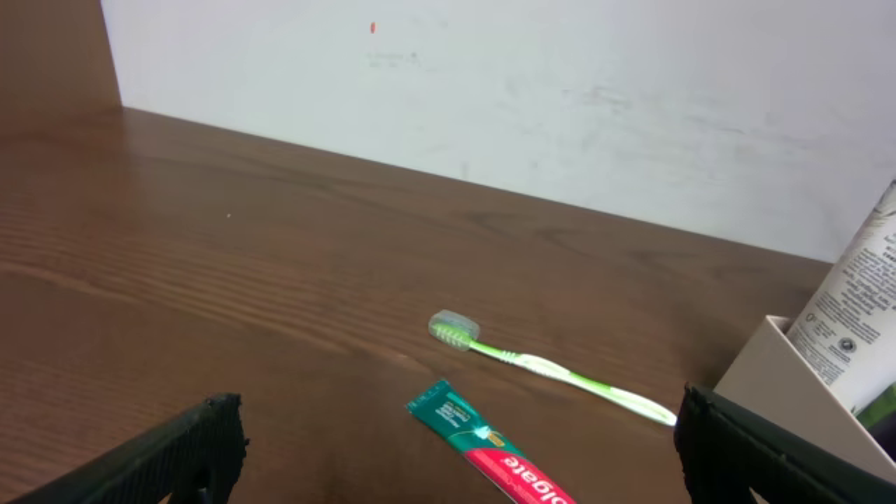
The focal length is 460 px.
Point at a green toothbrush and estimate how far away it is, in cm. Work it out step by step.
Pixel: (452, 328)
Endpoints: (432, 319), (667, 425)
Apparent span = √((667 − 432)² + (425 − 319)²) = 258 px
True span ≈ 18.6 cm
Distance from the camera = focal length × true span ÷ apparent span = 460 × 18.6 ÷ 258 = 33.2 cm
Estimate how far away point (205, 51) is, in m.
0.591
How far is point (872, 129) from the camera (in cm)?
51.9
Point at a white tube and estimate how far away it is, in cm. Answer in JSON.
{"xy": [842, 333], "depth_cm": 24.3}
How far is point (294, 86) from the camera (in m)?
0.596
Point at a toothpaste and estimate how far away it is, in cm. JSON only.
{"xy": [440, 406], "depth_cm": 29.1}
